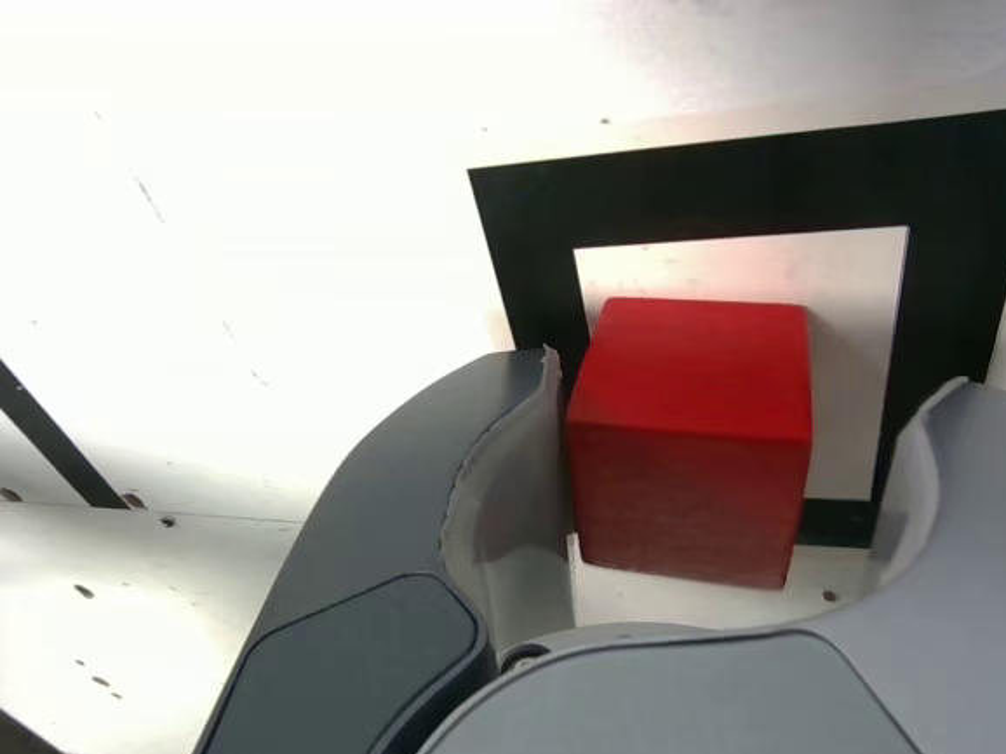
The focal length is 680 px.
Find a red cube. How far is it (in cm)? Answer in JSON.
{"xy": [690, 410], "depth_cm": 11.2}
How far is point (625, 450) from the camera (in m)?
0.11
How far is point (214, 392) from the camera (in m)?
0.19
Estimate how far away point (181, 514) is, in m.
0.24
